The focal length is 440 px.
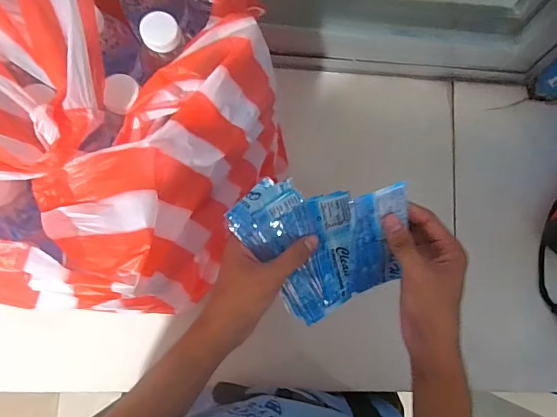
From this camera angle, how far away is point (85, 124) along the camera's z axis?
0.336 m

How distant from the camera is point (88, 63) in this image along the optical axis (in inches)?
13.58

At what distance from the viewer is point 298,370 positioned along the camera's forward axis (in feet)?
1.741

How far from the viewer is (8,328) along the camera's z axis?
1.802 ft

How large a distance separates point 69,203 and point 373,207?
23.8 centimetres

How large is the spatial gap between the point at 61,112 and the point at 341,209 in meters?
0.229

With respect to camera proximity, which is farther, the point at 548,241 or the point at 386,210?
the point at 548,241

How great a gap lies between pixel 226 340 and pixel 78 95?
21.4 cm

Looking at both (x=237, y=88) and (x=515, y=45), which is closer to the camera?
(x=237, y=88)

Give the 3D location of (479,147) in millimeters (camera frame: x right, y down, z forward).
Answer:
(282, -85, 589)

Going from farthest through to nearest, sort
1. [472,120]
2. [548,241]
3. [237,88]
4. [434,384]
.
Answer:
1. [472,120]
2. [548,241]
3. [237,88]
4. [434,384]

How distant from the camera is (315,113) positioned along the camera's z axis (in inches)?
23.86

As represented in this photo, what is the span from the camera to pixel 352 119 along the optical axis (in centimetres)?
61.0

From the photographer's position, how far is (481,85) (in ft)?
1.976

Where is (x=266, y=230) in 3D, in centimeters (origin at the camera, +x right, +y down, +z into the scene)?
(-0.9, 2.1, 38.7)

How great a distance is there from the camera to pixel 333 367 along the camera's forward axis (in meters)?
0.531

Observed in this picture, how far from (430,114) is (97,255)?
46.4 centimetres

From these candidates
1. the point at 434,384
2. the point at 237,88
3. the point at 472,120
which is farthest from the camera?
the point at 472,120

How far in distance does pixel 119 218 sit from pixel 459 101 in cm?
47.6

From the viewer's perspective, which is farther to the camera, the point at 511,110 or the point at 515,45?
the point at 511,110

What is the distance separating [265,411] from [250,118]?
0.265 meters

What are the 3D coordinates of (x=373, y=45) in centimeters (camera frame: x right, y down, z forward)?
(12.9, -21.5, 58.5)

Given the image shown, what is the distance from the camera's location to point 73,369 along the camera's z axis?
1.846 feet
